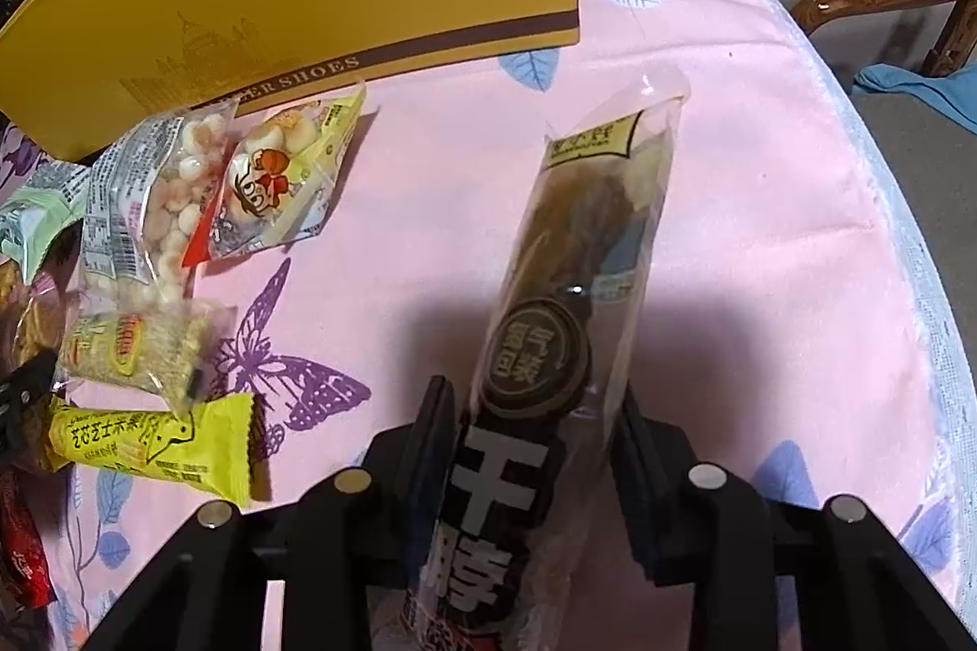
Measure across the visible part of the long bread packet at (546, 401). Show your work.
True span ≈ 3.0 cm
Edges: (471, 386), (615, 415)
Span in the image = √((615 - 471)² + (415 - 386)²) = 147 px
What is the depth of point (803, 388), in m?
0.119
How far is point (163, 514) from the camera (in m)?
0.123
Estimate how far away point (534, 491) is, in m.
0.083
